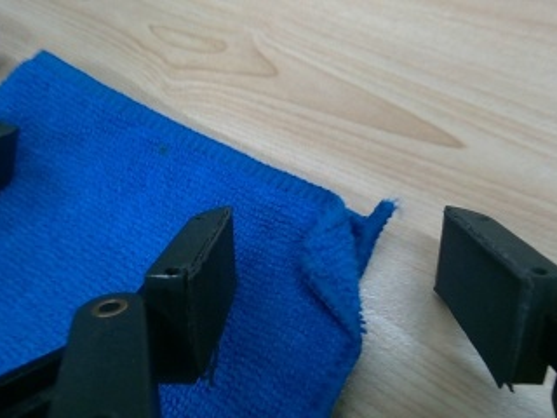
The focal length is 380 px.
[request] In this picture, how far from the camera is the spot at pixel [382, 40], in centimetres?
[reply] 14.3
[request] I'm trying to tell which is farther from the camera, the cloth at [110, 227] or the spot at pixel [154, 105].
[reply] spot at pixel [154, 105]
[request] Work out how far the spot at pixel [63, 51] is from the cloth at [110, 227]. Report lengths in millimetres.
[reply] 100
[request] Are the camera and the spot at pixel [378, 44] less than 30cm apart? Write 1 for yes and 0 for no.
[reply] 1
